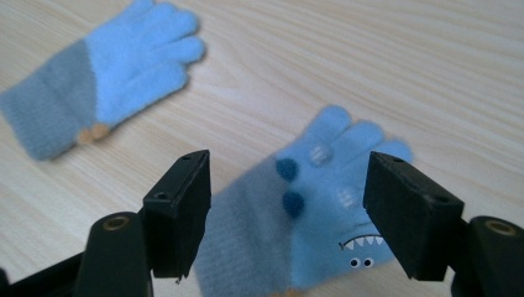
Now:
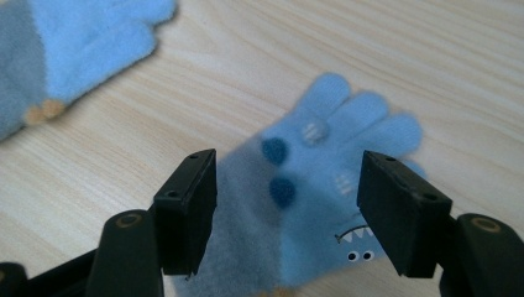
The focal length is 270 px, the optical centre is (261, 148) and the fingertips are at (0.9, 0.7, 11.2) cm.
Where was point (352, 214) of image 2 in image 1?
[354, 225]
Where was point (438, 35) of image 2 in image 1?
[424, 75]
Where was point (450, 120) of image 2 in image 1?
[437, 146]
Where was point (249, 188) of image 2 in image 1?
[264, 201]
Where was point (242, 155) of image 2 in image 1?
[259, 172]
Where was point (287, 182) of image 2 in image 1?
[297, 195]
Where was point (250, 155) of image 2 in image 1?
[265, 172]
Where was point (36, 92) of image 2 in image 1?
[88, 117]
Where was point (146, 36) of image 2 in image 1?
[179, 73]
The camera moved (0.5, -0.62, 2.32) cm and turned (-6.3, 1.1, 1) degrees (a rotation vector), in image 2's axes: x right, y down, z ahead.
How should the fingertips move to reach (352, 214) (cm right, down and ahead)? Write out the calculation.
Same point in image 1: (354, 225)
Lens distortion: small
Corrected for the turn = (354, 225) rotated by (6.3, -1.1, -1) degrees = (347, 192)
Parallax in y = 192 - 214 = -22 px
Pixels from centre = 192 - 148 = 44 px
Depth = (focal length * move down - pixels from centre * move ahead) / parallax = (270 * (-0.62) - 44 * 2.32) / (-22) = (-167.4 - 102.08) / (-22) = -269.48 / (-22) = 12.2 cm
Right of the camera = (x - centre x) * depth / focal length = (352 - 261) * 12.2 / 270 = 4.1 cm
Down from the camera = (y - centre y) * depth / focal length = (214 - 148) * 12.2 / 270 = 3.0 cm
Offset = (right, down, depth) - fingertips = (4.1, 3.0, 12.2) - (0.9, 0.7, 11.2) = (3.2, 2.3, 1.0) cm
Between the fingers? no
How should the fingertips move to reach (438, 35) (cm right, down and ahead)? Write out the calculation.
Same point in image 1: (424, 75)
Lens distortion: small
Corrected for the turn = (424, 75) rotated by (6.3, -1.1, -1) degrees = (421, 40)
Parallax in x = 421 - 438 = -17 px
Pixels from centre = 421 - 261 = 160 px
Depth = (focal length * move right - pixels from centre * move ahead) / parallax = (270 * 0.5 - 160 * 2.32) / (-17) = (135 - 371.2) / (-17) = -236.2 / (-17) = 13.9 cm
Right of the camera = (x - centre x) * depth / focal length = (438 - 261) * 13.9 / 270 = 9.1 cm
Down from the camera = (y - centre y) * depth / focal length = (35 - 148) * 13.9 / 270 = -5.8 cm
Offset = (right, down, depth) - fingertips = (9.1, -5.8, 13.9) - (0.9, 0.7, 11.2) = (8.2, -6.5, 2.7) cm
Between the fingers? no
